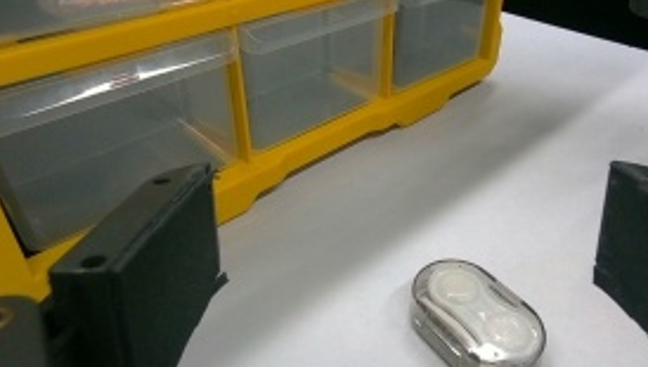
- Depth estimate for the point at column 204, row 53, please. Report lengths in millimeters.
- That's 246 millimeters.
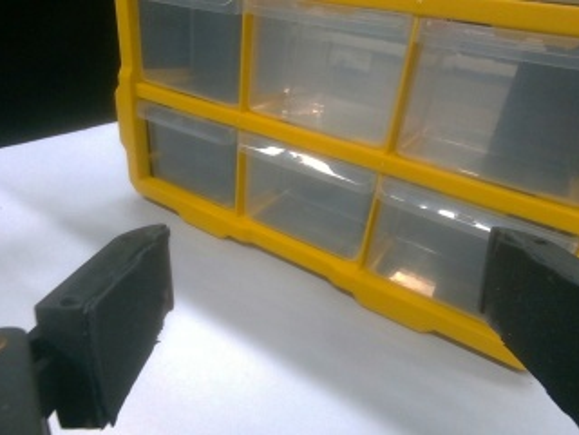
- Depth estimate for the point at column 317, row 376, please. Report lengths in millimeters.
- That's 248 millimeters.
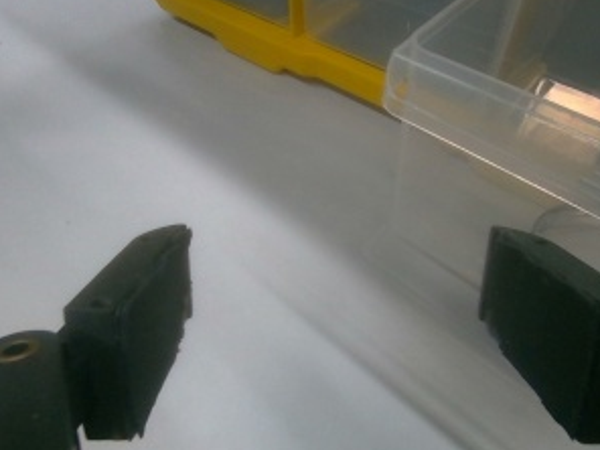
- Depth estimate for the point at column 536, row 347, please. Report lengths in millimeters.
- That's 82 millimeters.
